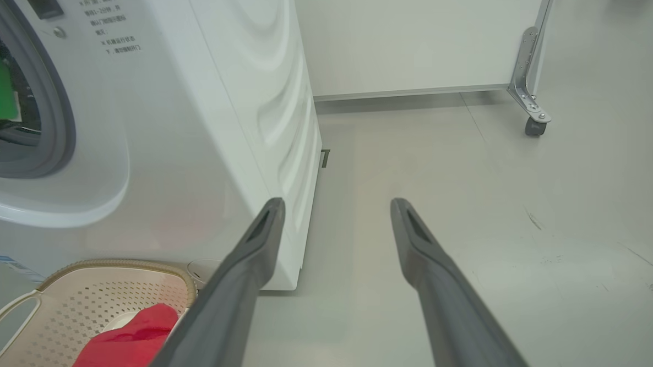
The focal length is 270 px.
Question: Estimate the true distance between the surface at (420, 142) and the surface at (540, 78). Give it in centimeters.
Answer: 59.1 cm

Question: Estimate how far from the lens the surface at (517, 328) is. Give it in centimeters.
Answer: 38.0 cm

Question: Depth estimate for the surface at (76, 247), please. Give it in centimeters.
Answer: 39.5 cm

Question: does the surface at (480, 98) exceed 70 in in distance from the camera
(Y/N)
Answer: N

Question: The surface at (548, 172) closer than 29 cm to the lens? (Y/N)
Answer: N

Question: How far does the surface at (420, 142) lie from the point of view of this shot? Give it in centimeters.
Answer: 78.5 cm

